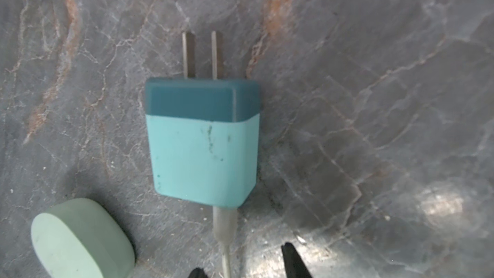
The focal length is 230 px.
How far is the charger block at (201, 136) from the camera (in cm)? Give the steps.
Actual size ≈ 4.7 cm
Opposite edges: (200, 203), (203, 79)
Size in pixels = √((203 − 200)² + (203 − 79)²) = 124 px
Distance = focal length × actual size / size in pixels = 230 × 4.7 / 124 = 8.7 cm
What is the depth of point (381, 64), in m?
0.097
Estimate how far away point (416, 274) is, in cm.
9.8
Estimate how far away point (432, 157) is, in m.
0.093
